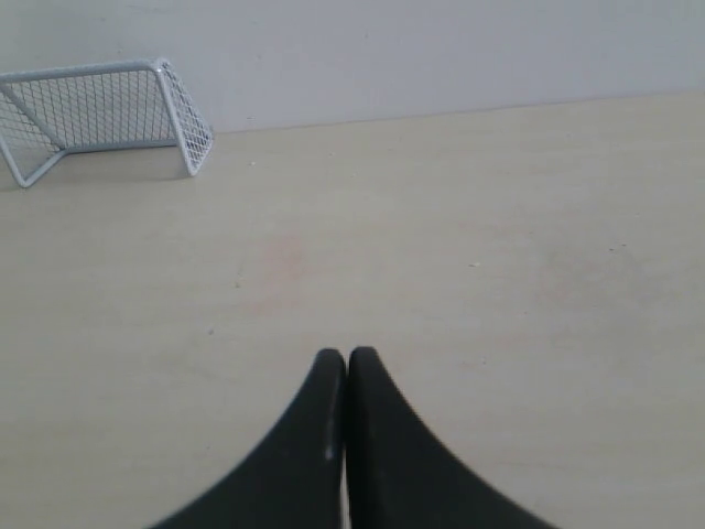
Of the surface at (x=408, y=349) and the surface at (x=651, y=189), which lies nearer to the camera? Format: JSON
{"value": "surface at (x=408, y=349)"}

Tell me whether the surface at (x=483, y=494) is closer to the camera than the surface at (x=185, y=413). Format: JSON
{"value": true}

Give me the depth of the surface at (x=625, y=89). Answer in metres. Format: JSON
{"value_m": 0.634}

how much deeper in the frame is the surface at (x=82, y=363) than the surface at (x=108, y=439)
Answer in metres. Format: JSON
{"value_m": 0.055}

